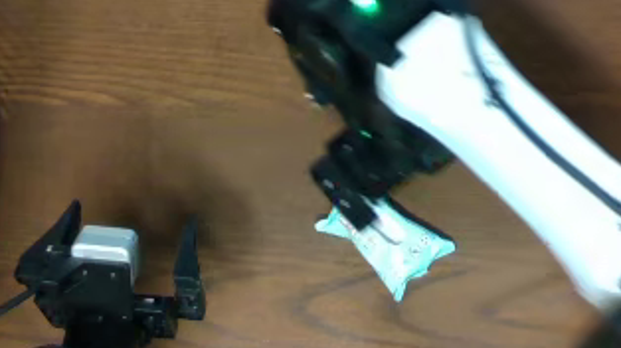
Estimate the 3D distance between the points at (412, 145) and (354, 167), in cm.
5.6
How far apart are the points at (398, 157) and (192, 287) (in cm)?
19.5
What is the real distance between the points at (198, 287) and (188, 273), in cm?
1.4
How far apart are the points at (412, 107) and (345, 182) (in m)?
0.186
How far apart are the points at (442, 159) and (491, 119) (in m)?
0.189
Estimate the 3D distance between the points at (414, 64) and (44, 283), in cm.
35.5
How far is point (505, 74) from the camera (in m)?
0.510
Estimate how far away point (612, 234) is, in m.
0.473
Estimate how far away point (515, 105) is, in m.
0.501
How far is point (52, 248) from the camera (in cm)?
71.1
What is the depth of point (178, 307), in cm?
73.4
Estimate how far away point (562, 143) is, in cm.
49.2
